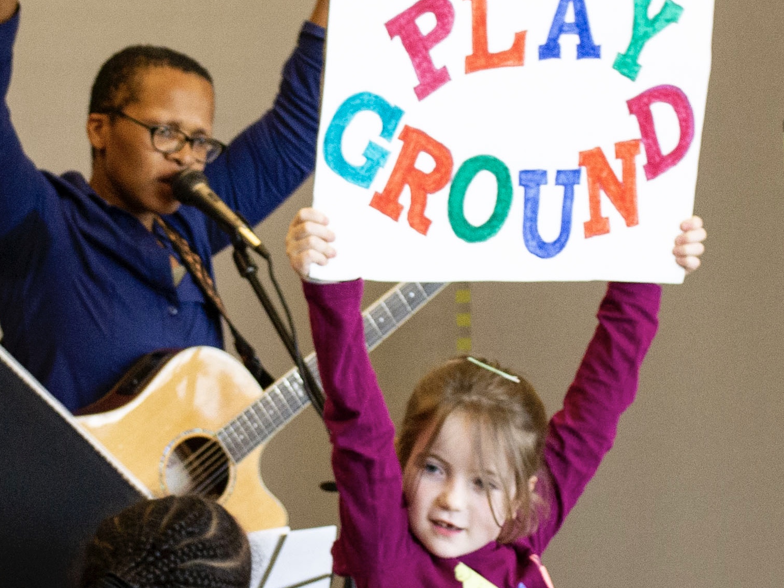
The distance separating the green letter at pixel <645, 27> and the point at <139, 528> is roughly 0.80 m.
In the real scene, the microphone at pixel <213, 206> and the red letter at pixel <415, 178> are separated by 0.42 m, point to point.
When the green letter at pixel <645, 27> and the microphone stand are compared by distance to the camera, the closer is the green letter.
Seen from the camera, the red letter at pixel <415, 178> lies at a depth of 1.99 m.
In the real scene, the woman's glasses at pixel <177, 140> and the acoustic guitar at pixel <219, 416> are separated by 0.39 m, point to point.
